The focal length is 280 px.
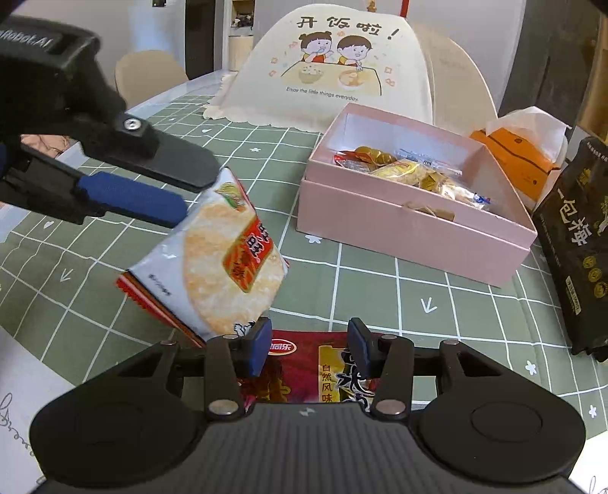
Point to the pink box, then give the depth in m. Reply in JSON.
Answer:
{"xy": [398, 224], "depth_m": 0.207}

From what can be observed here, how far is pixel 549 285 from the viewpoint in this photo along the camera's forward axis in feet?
0.74

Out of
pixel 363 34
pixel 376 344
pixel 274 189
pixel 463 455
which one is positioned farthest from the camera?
pixel 363 34

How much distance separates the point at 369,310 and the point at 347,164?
175 mm

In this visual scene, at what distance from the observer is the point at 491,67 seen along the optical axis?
4.263 ft

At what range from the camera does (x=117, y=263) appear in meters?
0.19

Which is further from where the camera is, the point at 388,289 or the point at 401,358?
the point at 388,289

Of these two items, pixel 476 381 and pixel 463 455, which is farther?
pixel 476 381

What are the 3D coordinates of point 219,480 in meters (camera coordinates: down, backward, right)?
(0.038, -0.035, -0.015)

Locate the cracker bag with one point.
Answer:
(224, 262)

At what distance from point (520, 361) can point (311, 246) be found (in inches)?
7.77

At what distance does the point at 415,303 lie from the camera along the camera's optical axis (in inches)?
7.82

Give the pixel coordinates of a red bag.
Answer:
(323,372)

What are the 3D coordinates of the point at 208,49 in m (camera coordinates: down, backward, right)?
(-2.846, -2.954, -1.362)

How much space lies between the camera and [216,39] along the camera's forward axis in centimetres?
298.3

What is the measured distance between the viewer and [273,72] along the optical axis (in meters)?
0.40

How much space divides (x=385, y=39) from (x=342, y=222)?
0.36 metres

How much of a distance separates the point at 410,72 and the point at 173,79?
1064 millimetres

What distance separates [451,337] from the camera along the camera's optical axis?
179mm

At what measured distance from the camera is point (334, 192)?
205 millimetres
